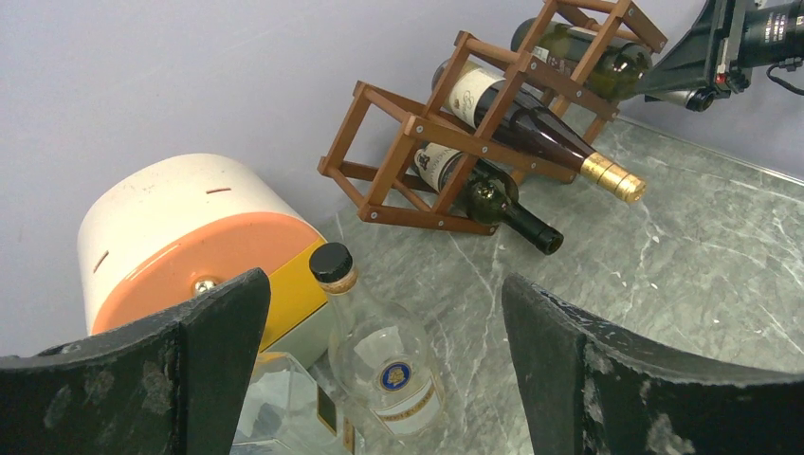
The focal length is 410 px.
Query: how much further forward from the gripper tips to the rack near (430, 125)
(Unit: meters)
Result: 0.267 meters
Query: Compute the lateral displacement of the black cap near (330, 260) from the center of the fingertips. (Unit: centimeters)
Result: left: 4.2 centimeters
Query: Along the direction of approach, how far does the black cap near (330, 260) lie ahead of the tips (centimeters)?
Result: 7.6 centimeters
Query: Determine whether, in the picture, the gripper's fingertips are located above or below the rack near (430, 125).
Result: below
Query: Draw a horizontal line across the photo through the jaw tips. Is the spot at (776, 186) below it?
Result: no
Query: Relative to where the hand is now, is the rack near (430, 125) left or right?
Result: right
